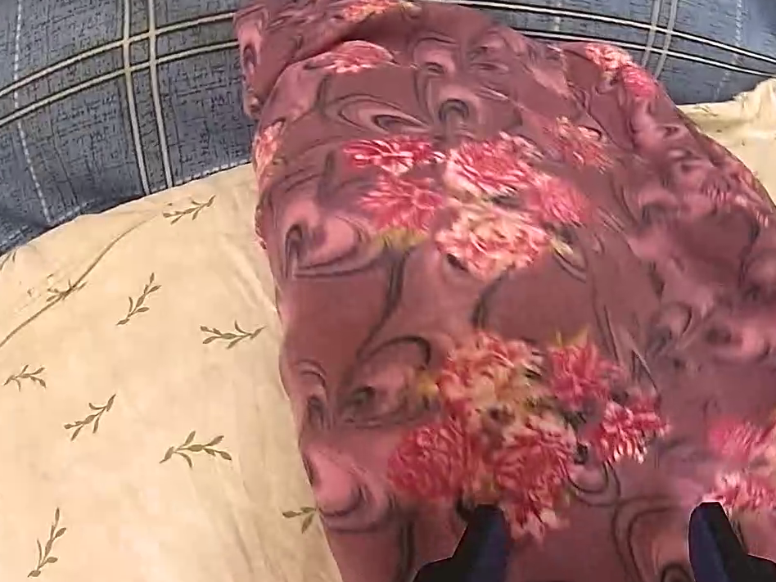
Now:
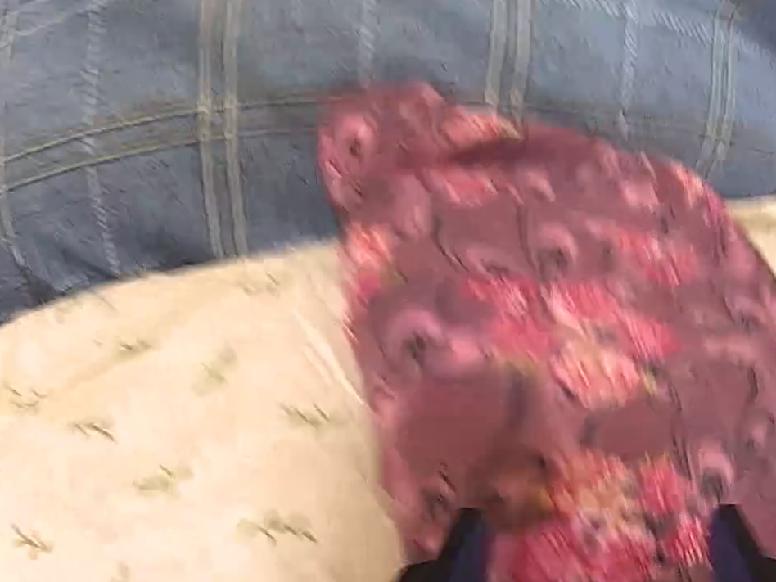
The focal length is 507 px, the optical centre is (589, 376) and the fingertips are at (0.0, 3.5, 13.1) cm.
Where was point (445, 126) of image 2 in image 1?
[339, 10]
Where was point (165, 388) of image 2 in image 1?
[93, 326]
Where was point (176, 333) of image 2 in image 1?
[102, 271]
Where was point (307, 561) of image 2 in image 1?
[223, 482]
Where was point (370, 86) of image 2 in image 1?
out of view
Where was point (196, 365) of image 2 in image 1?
[121, 299]
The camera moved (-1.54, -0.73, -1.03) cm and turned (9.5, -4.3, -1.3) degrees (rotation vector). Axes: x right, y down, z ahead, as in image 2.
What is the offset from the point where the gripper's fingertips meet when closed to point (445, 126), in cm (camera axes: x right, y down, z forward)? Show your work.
Match in image 1: (339, 10)
Lens distortion: too large to triangulate
Depth ≈ 21.6 cm
Right of the camera ≈ -7.0 cm
Down from the camera ≈ -12.1 cm
Offset = (right, down, depth) − fingertips = (-7.0, -12.1, 21.6) − (0.0, 3.5, 13.1) = (-7.0, -15.6, 8.5) cm
Between the fingers? no
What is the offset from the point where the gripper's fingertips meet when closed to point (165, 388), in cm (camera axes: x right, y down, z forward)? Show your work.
Match in image 1: (93, 326)
Lens distortion: too large to triangulate
Depth ≈ 16.0 cm
Right of the camera ≈ -18.2 cm
Down from the camera ≈ 0.5 cm
Offset = (right, down, depth) − fingertips = (-18.2, 0.5, 16.0) − (0.0, 3.5, 13.1) = (-18.2, -3.0, 2.9) cm
Between the fingers? no
